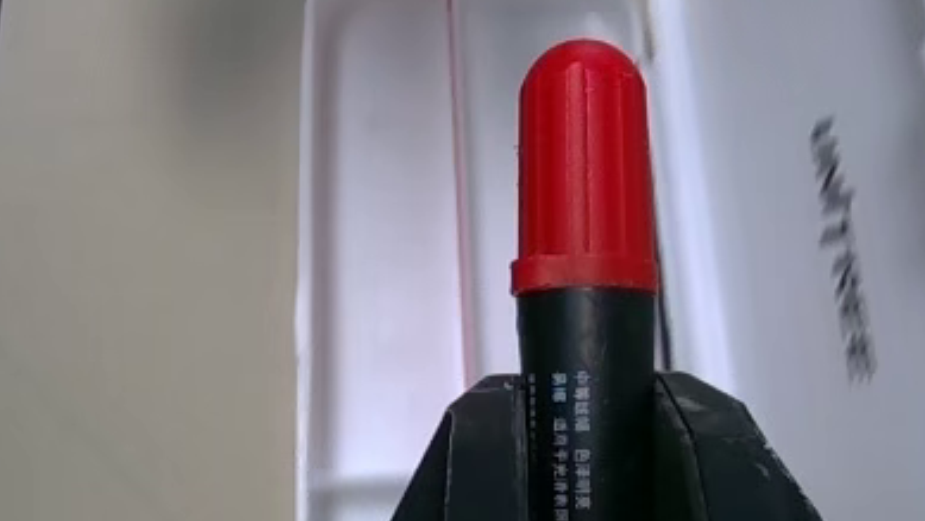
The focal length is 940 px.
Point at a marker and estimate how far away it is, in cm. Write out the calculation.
Position in the image: (583, 272)
Endpoints: (525, 408), (651, 407)
Span in the image = √((651 − 525)² + (408 − 407)²) = 126 px
Physical span ≈ 1.4 cm
Distance from the camera = focal length × physical span / span in the image = 940 × 1.4 / 126 = 10.4 cm
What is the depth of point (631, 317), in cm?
10.9
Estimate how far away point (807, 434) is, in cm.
18.7
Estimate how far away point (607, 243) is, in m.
0.11
